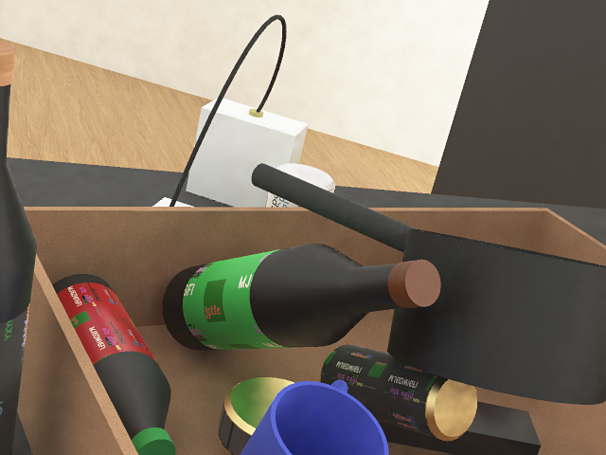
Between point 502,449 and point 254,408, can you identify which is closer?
point 254,408

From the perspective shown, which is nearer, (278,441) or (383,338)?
(278,441)

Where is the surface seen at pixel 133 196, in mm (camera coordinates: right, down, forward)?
(-204, -37, 1107)

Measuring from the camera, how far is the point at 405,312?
0.666m

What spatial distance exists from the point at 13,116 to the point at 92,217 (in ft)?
8.473

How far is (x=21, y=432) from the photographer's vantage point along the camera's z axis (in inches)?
26.44

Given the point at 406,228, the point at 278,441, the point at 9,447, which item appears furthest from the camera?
the point at 406,228

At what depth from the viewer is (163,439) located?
620 millimetres

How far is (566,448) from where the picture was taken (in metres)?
0.810

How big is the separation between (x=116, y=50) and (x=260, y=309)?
3.430 metres

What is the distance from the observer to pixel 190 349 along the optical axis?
2.691 feet

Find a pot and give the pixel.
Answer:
(484, 305)

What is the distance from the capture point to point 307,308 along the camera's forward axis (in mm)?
641

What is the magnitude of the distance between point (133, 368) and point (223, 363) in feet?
0.542

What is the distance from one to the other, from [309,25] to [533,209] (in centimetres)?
278.5

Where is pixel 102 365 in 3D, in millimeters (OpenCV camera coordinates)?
(-144, 99, 659)

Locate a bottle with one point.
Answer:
(288,298)

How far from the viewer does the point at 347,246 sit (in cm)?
91.1

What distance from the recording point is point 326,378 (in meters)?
0.755
